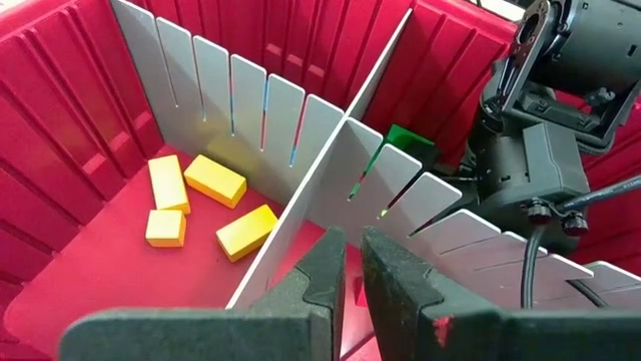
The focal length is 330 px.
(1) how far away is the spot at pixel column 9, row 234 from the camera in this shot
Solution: about 0.248 m
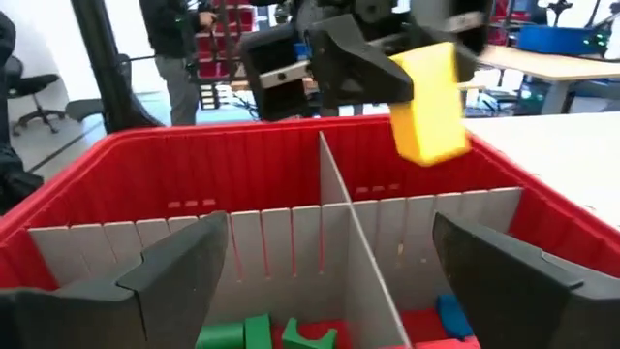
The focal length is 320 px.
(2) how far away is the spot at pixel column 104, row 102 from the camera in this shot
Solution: about 0.501 m
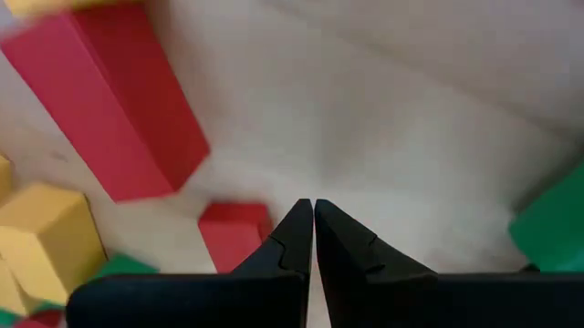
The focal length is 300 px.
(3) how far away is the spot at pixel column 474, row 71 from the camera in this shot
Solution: about 0.090 m
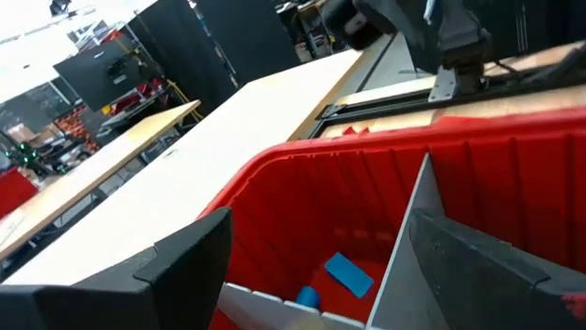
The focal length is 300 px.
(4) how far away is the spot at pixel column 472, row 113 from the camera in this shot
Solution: about 0.595 m
